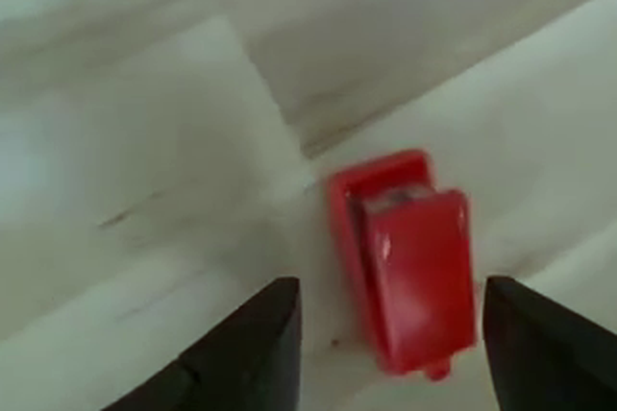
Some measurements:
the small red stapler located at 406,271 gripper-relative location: Right 0.000 m, up 0.007 m, back 0.003 m
